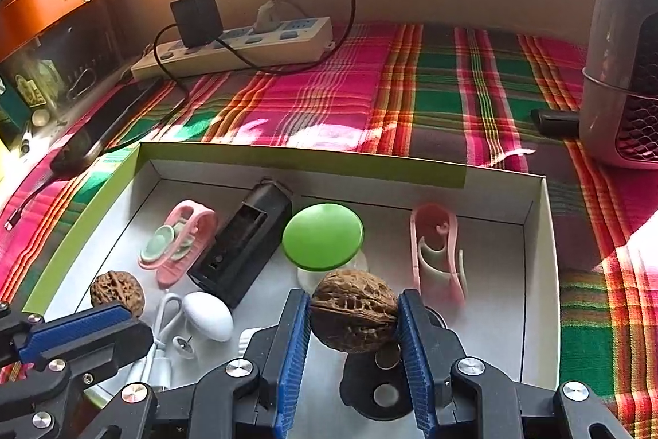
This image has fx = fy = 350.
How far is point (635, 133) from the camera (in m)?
0.16
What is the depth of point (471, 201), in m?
0.17
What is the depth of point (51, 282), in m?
0.14
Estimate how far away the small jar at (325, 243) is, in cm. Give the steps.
Actual span ≈ 3.2 cm
Endpoints: (289, 259), (363, 228)
Span in pixels = sqrt((363 - 289)^2 + (259 - 228)^2) = 80 px
Distance from the camera = focal length * actual span / span in pixels = 350 * 3.2 / 80 = 14.0 cm
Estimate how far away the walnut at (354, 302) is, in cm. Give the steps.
Actual span ≈ 2.7 cm
Endpoints: (350, 352), (357, 270)
Span in pixels = sqrt((357 - 350)^2 + (352 - 270)^2) = 82 px
Distance from the camera = focal length * actual span / span in pixels = 350 * 2.7 / 82 = 11.5 cm
